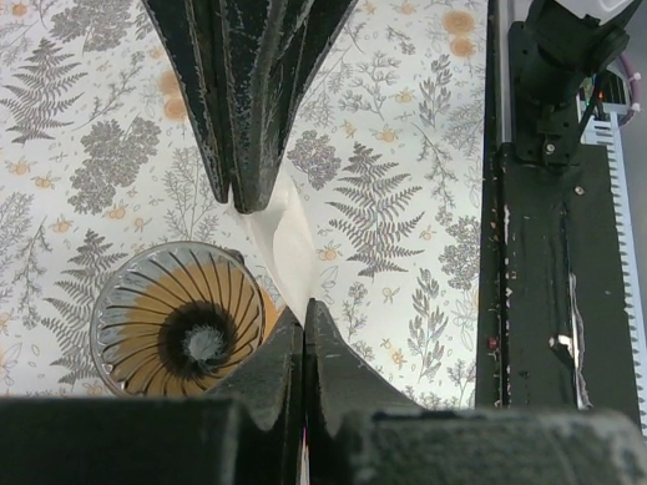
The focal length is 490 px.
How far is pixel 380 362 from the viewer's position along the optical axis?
0.451 meters

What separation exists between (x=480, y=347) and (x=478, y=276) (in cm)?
6.9

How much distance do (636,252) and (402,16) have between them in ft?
1.265

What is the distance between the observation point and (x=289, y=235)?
138 mm

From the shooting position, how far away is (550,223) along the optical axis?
1.648 feet

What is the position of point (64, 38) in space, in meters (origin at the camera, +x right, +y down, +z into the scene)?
(-0.327, -0.258, 0.608)

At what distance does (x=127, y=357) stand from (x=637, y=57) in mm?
641

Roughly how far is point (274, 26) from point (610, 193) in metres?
0.528

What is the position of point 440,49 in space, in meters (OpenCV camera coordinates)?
(0.142, -0.234, 0.599)

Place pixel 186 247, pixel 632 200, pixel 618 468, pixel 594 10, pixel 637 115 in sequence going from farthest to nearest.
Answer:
1. pixel 637 115
2. pixel 632 200
3. pixel 594 10
4. pixel 186 247
5. pixel 618 468

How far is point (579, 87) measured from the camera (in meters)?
0.562

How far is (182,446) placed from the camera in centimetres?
3.2

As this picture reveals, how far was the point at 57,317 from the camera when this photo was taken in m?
0.467

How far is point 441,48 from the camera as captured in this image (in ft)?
1.964

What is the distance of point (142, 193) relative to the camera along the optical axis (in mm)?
520

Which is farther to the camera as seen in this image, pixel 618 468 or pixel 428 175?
pixel 428 175

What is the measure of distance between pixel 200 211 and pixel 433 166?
0.834ft

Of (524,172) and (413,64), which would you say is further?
(413,64)

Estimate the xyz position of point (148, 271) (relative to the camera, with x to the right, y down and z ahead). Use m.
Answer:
(-0.119, 0.020, 0.329)

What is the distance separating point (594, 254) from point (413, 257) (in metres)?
0.178

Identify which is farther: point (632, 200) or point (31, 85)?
point (31, 85)

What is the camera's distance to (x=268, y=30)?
0.084m

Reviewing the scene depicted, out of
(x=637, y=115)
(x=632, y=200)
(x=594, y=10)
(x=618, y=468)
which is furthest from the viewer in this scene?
(x=637, y=115)
